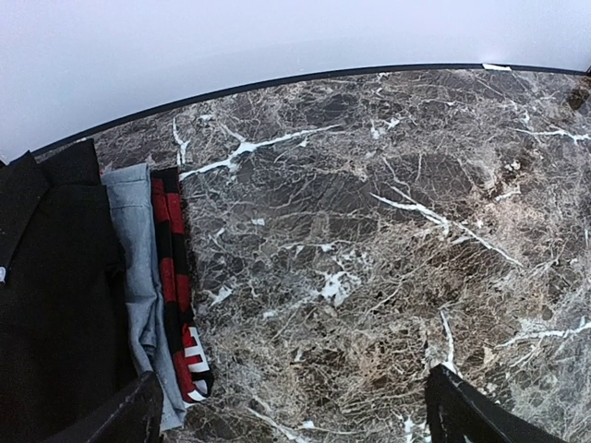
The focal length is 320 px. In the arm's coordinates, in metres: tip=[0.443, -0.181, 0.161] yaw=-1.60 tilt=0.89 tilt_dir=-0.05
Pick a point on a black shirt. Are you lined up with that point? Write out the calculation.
Black shirt: pixel (51, 295)
Spot straight below the gripper: (292, 380)
Offset right in the image ≈ -0.169 m
Offset up in the image ≈ 0.043 m
Image right, in the arm's axes = (cos(yaw), sin(yaw)) = (cos(-1.60), sin(-1.60)) = (-0.029, -1.000)
Image up, in the arm's axes = (-sin(yaw), cos(yaw)) = (1.000, -0.029)
Move = offset right × image right + offset up × image up = -0.169 × (-0.029, -1.000) + 0.043 × (1.000, -0.029) = (0.048, 0.168) m
New position = tip + move = (0.443, -0.181) + (0.048, 0.168) = (0.491, -0.013) m
Length of the move = √(0.048² + 0.168²) = 0.175 m
Lined up (within 0.02 m)? 0.175 ≥ 0.02, so no
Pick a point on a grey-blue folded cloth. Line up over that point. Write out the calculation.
Grey-blue folded cloth: pixel (134, 250)
Spot straight below the gripper: (292, 380)
Offset right in the image ≈ -0.121 m
Offset up in the image ≈ 0.092 m
Image right, in the arm's axes = (cos(yaw), sin(yaw)) = (cos(-1.60), sin(-1.60)) = (-0.029, -1.000)
Image up, in the arm's axes = (-sin(yaw), cos(yaw)) = (1.000, -0.029)
Move = offset right × image right + offset up × image up = -0.121 × (-0.029, -1.000) + 0.092 × (1.000, -0.029) = (0.096, 0.118) m
New position = tip + move = (0.443, -0.181) + (0.096, 0.118) = (0.539, -0.063) m
Length of the move = √(0.096² + 0.118²) = 0.152 m
Lined up before moving (within 0.02 m)? 0.152 ≥ 0.02, so no
